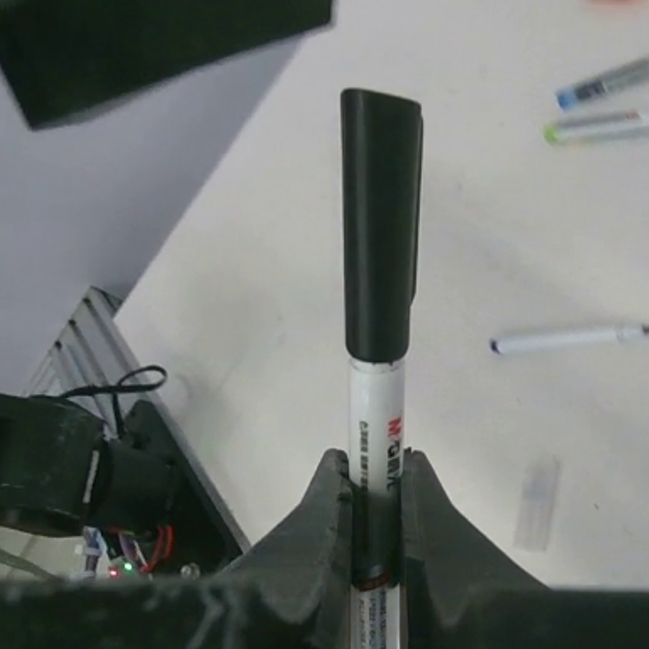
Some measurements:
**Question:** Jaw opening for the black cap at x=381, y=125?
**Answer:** 11 mm.

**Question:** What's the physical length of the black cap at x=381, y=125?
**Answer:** 40 mm.

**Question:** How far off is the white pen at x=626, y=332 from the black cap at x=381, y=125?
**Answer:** 266 mm.

